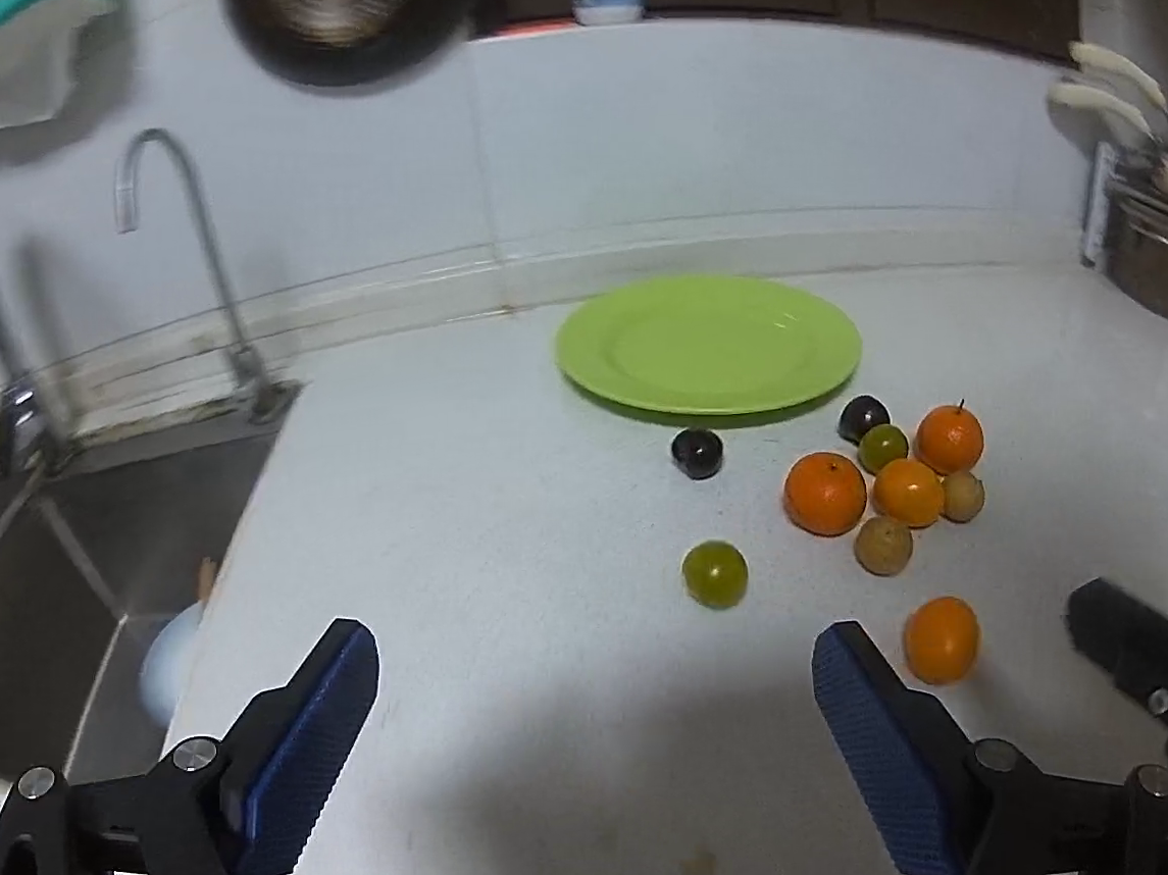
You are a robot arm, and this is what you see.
(1) Estimate the green fruit seen at (717, 574)'s real width, not how big it looks in the image.
Solution: 2.7 centimeters
(2) How do the green plate and the small orange seen at (825, 491) compare, which is closer to the camera?
Solution: the small orange
